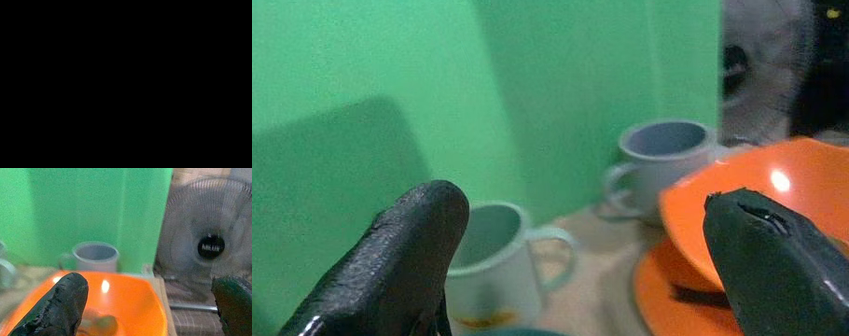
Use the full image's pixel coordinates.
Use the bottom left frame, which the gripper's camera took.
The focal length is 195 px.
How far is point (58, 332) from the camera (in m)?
0.07
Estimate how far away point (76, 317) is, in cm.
8.1
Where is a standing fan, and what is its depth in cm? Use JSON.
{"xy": [218, 244], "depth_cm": 64.6}
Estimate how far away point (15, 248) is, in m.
0.39
